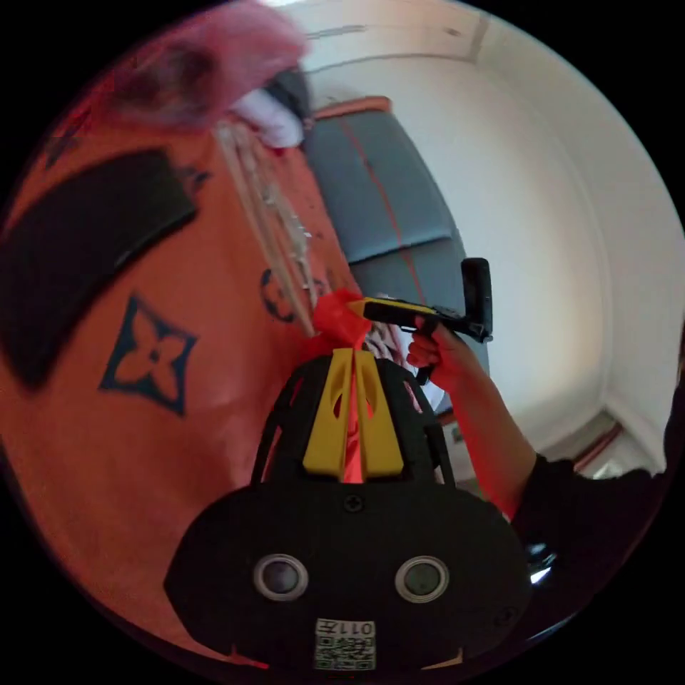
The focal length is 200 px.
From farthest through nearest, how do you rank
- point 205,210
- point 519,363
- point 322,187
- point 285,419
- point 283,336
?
point 519,363 > point 322,187 > point 283,336 > point 205,210 > point 285,419

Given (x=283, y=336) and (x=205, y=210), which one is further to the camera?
(x=283, y=336)

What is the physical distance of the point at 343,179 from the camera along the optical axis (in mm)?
662

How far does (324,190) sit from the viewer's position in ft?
2.215

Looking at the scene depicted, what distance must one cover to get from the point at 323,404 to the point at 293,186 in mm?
531

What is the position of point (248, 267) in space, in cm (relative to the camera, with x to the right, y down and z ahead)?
(-9.4, -7.9, 17.2)

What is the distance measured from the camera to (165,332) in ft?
0.282

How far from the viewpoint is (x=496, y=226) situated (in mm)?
742

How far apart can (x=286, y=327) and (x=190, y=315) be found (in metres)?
0.113

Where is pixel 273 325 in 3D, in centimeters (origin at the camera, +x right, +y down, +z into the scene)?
(-7.2, -2.3, 19.2)

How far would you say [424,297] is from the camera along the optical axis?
777 millimetres

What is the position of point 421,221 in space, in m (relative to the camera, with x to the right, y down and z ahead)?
(0.311, -0.527, 0.700)

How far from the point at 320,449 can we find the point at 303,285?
25.6 centimetres

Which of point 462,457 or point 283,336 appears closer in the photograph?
point 283,336

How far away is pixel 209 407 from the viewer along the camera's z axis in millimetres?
104

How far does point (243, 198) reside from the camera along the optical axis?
0.577 feet

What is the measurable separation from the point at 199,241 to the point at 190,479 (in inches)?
6.32

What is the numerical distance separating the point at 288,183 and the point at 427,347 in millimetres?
455

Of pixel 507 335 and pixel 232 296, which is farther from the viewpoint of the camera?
pixel 507 335

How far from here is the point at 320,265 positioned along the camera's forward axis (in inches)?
15.77

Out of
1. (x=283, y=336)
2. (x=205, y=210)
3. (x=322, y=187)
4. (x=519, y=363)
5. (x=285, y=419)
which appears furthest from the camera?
(x=519, y=363)

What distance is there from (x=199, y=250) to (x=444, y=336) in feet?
0.892

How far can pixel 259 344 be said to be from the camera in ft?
0.545
